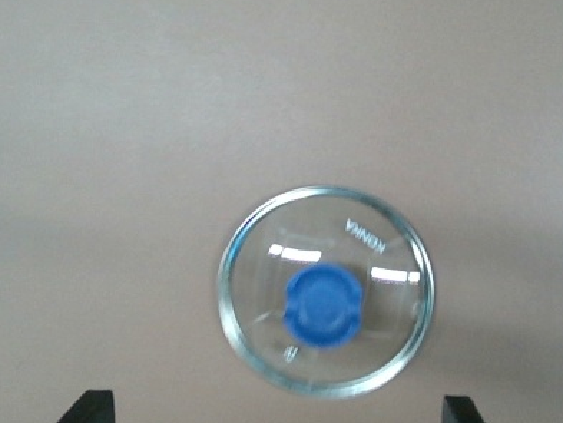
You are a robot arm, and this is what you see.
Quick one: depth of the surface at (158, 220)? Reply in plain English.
The photo places the surface at (158, 220) at a depth of 46.6 cm.
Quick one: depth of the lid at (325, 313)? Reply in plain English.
The photo places the lid at (325, 313) at a depth of 39.8 cm.
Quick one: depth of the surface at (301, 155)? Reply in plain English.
The photo places the surface at (301, 155) at a depth of 44.7 cm.
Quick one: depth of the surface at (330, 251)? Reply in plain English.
The photo places the surface at (330, 251) at a depth of 45.0 cm.
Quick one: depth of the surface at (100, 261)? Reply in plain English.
The photo places the surface at (100, 261) at a depth of 47.5 cm.
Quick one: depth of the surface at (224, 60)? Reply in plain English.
The photo places the surface at (224, 60) at a depth of 44.9 cm.
